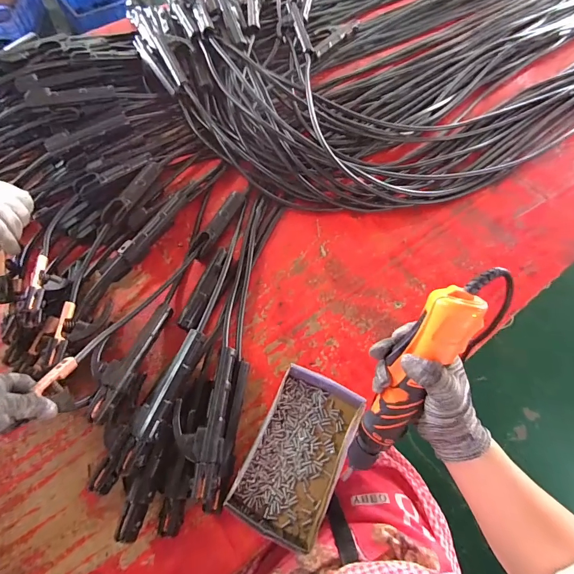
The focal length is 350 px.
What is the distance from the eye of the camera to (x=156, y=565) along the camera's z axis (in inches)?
17.90

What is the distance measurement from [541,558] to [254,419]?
35.0 cm

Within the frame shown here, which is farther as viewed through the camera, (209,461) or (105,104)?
(105,104)

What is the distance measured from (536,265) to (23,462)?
87.7 centimetres

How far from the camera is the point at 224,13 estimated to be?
74.1 centimetres

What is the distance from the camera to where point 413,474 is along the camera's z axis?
1.973 ft

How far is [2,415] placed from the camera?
34.7cm

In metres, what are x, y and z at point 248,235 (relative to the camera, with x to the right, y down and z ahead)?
(-0.071, -0.096, 0.653)

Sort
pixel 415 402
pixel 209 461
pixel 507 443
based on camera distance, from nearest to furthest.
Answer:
pixel 415 402, pixel 209 461, pixel 507 443

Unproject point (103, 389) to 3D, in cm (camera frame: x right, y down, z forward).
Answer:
(-24.1, 13.5, 46.4)

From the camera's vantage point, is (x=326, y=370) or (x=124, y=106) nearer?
(x=326, y=370)

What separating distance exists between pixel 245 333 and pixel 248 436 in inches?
6.22

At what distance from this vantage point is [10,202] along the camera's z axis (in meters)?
0.563

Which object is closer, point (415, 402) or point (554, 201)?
point (415, 402)

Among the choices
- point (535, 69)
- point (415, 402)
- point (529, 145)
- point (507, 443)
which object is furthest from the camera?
point (507, 443)

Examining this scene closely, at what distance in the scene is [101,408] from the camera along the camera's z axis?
45.4 cm

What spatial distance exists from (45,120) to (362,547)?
0.903 m

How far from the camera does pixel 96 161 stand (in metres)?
0.662

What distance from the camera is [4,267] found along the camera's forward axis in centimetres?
57.4

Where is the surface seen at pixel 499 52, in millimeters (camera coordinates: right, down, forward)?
(503, -556, 837)

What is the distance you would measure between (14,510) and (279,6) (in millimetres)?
1144

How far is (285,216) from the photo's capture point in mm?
681

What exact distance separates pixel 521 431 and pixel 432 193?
863 mm
